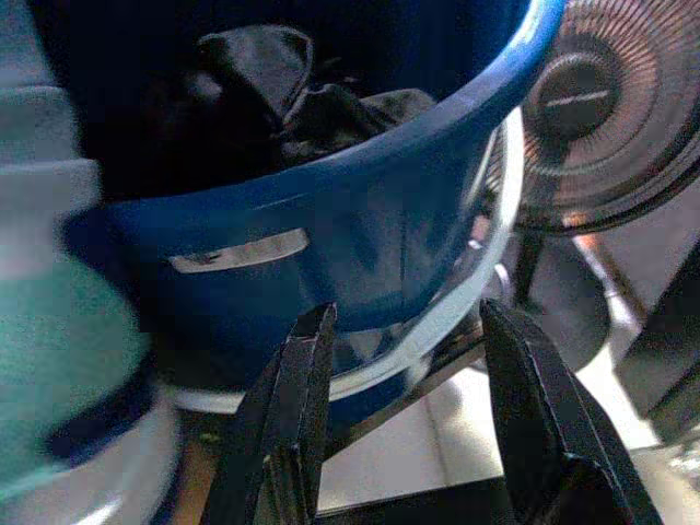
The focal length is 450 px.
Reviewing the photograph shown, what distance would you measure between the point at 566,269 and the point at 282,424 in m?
0.916

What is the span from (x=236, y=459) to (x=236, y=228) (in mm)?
94

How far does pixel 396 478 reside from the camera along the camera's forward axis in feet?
2.346

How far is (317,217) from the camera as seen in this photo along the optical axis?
16.0cm

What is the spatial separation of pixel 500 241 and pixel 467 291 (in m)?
0.044

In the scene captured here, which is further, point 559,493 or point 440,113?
point 440,113

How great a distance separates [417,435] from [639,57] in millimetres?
620

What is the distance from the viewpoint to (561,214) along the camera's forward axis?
56.0 cm

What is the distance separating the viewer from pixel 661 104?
502mm

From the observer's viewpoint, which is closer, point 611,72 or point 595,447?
point 595,447

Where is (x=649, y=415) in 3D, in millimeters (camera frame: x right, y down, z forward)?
(443, 233, 669)

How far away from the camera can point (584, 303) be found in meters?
0.834

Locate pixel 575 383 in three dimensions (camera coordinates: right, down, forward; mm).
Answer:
(39, 22, 78)

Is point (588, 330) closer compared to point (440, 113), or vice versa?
point (440, 113)

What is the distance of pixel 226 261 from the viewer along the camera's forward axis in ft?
0.559

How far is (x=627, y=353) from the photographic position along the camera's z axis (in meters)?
0.690

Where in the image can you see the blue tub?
(361, 219)

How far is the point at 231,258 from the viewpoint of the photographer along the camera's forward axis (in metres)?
0.169
